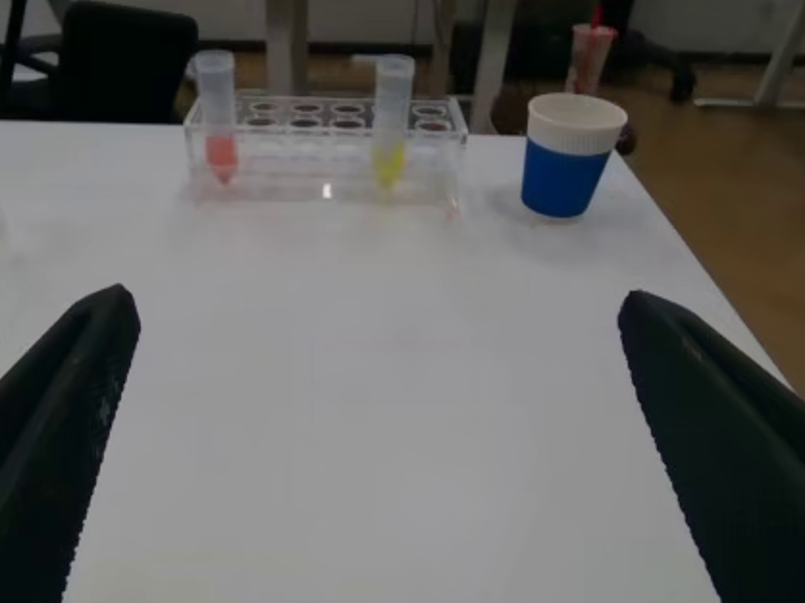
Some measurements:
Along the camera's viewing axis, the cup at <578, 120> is five hundred thirty-three millimetres out.
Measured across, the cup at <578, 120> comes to sixty-four millimetres.
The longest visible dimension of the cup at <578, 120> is one hundred five millimetres.
